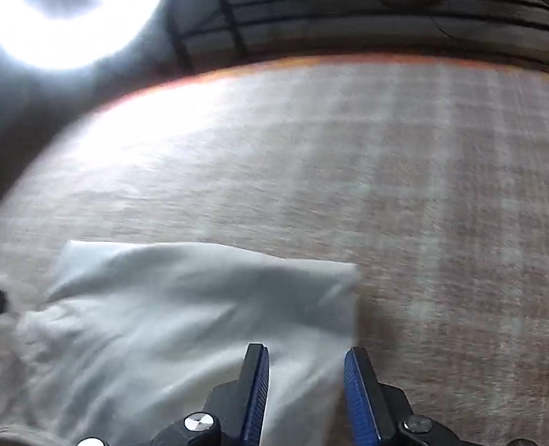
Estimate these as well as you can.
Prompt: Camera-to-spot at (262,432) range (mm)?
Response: 130 mm

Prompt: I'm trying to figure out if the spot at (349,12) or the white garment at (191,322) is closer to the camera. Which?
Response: the white garment at (191,322)

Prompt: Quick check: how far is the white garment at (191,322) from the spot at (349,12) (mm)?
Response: 853 mm

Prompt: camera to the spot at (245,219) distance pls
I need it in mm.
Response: 226 mm

